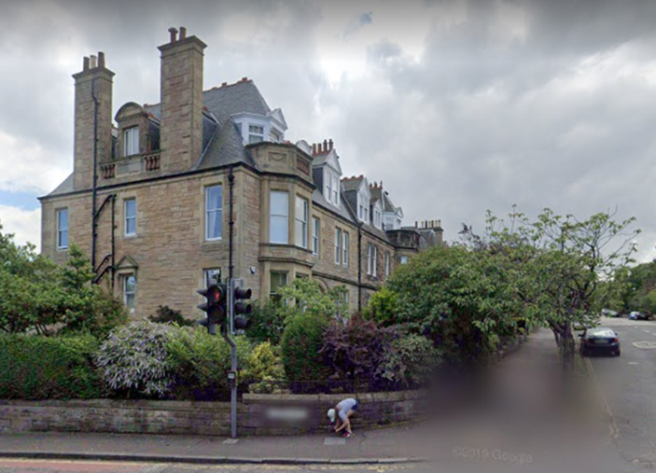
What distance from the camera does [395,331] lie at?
13.1 meters

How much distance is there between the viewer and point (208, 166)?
2156 centimetres

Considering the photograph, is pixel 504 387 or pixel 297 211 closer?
pixel 504 387

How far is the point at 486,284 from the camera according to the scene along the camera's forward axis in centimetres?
1384

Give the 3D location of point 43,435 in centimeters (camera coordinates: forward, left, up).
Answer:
(1151, 620, -433)

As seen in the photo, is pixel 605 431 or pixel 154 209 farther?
pixel 154 209

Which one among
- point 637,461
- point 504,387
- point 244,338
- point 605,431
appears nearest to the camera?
point 637,461

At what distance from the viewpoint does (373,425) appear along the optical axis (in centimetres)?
1160

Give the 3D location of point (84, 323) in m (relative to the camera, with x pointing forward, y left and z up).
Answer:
(14.27, 6.58, -2.34)

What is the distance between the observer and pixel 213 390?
11.6 meters

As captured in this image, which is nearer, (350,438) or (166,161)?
(350,438)

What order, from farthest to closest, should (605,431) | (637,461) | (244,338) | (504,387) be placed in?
(504,387)
(244,338)
(605,431)
(637,461)

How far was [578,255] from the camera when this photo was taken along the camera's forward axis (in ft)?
46.6

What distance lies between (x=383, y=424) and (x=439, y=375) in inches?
104

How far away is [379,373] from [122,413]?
18.8 feet

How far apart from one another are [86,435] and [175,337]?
2.72 meters

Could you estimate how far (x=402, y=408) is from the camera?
12.0m

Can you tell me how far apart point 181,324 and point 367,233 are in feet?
53.4

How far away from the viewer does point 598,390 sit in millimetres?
16266

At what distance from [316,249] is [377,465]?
57.8ft

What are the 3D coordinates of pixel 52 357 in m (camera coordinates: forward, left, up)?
(12.16, 6.34, -2.79)

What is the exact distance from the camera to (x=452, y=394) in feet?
46.2

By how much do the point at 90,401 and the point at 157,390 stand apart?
1567 millimetres
